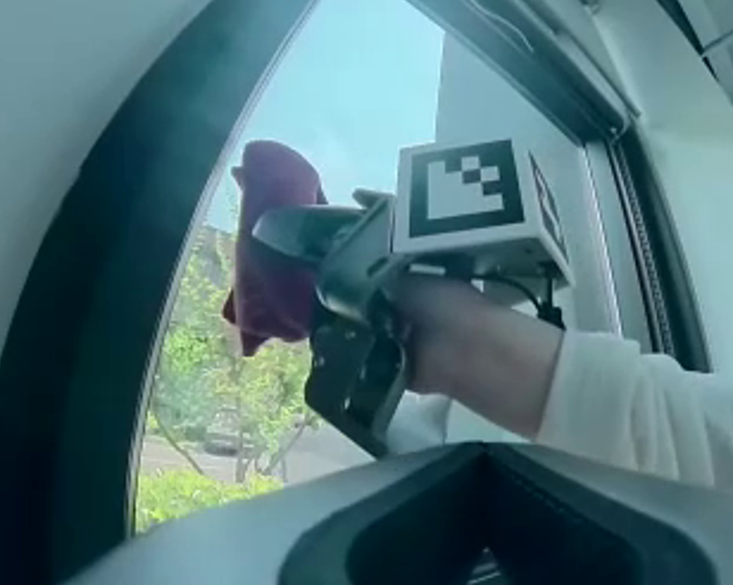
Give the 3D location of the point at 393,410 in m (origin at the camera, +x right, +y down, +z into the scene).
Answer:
(0.012, 0.059, 0.179)

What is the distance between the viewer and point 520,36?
1.641 ft

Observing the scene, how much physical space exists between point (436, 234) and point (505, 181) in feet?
0.135

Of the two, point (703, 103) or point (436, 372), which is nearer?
point (436, 372)

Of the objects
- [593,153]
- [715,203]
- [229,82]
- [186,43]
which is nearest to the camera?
[186,43]

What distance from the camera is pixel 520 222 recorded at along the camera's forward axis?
14.1 cm

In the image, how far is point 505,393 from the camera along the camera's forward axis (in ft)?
0.537

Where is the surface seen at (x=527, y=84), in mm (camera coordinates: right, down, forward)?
(313, -438, 619)

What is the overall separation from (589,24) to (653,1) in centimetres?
22.0

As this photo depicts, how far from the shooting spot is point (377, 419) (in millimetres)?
172

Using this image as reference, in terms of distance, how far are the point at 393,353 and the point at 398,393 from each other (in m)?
0.021

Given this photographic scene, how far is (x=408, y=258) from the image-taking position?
0.528 ft

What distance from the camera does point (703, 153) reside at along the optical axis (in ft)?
1.621

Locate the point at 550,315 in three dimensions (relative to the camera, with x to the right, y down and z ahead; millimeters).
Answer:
(98, 14, 176)

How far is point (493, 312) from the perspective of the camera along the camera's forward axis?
169 millimetres

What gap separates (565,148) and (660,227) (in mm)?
300

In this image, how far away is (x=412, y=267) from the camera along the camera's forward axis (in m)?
0.169

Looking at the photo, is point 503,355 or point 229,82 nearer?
point 503,355

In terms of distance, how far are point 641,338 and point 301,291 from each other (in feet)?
1.925

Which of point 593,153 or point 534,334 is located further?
point 593,153

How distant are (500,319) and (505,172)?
0.072m

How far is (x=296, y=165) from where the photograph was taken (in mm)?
269

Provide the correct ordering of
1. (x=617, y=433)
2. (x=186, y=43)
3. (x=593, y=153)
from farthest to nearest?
(x=593, y=153)
(x=186, y=43)
(x=617, y=433)
